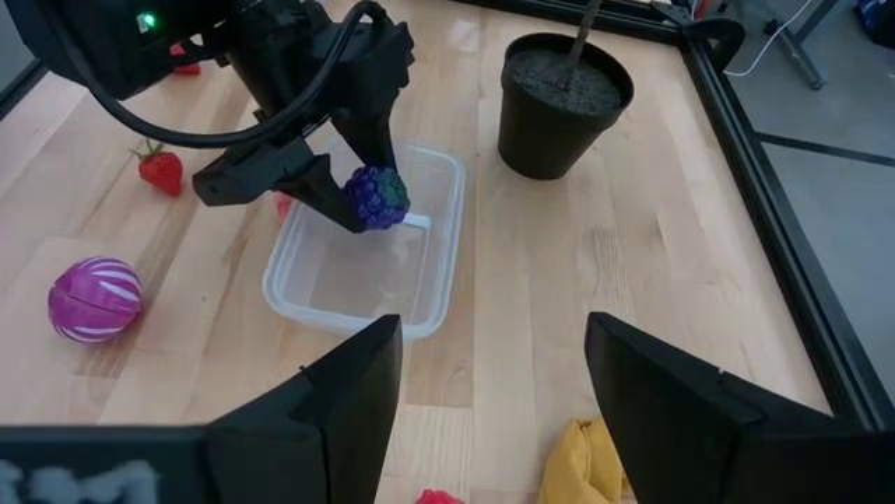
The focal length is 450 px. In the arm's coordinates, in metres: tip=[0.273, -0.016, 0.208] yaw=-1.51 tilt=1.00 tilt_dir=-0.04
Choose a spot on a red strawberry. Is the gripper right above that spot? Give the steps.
Red strawberry: at (160, 163)
Spot straight below the gripper: (412, 487)
Gap right in the picture ≈ -0.215 m
Gap up in the picture ≈ 0.219 m
Picture right, in the arm's axes = (cos(yaw), sin(yaw)) = (cos(-1.51), sin(-1.51)) = (0.061, -0.998)
Picture up, in the arm's axes = (-sin(yaw), cos(yaw)) = (0.998, 0.061)
Move = gap right × picture right + gap up × picture up = -0.215 × (0.061, -0.998) + 0.219 × (0.998, 0.061) = (0.205, 0.228) m
Goal = tip + move = (0.273, -0.016) + (0.205, 0.228) = (0.478, 0.212) m
Length of the move = √(0.205² + 0.228²) = 0.307 m
Lined up (within 0.02 m)? 0.307 ≥ 0.02, so no
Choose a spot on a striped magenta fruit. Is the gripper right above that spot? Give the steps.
Striped magenta fruit: at (94, 300)
Spot straight below the gripper: (412, 487)
Gap right in the picture ≈ -0.204 m
Gap up in the picture ≈ 0.090 m
Picture right, in the arm's axes = (cos(yaw), sin(yaw)) = (cos(-1.51), sin(-1.51)) = (0.061, -0.998)
Picture up, in the arm's axes = (-sin(yaw), cos(yaw)) = (0.998, 0.061)
Move = gap right × picture right + gap up × picture up = -0.204 × (0.061, -0.998) + 0.090 × (0.998, 0.061) = (0.077, 0.209) m
Goal = tip + move = (0.273, -0.016) + (0.077, 0.209) = (0.350, 0.193) m
Length of the move = √(0.077² + 0.209²) = 0.223 m
Lined up (within 0.02 m)? 0.223 ≥ 0.02, so no
